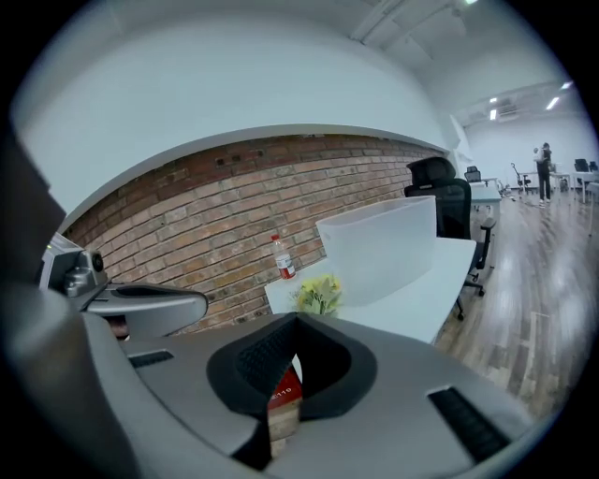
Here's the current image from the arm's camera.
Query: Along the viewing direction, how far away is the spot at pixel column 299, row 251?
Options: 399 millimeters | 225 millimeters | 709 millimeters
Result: 709 millimeters
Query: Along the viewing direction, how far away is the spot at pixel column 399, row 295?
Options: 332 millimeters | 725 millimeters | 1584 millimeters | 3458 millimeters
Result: 332 millimeters
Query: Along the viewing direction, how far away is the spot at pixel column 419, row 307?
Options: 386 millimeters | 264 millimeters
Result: 264 millimeters
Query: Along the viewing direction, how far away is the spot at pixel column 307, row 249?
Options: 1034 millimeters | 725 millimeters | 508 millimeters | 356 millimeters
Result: 725 millimeters
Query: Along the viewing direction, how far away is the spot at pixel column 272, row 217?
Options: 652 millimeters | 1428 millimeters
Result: 652 millimeters
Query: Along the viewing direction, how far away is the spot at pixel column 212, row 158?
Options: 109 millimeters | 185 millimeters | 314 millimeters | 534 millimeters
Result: 534 millimeters
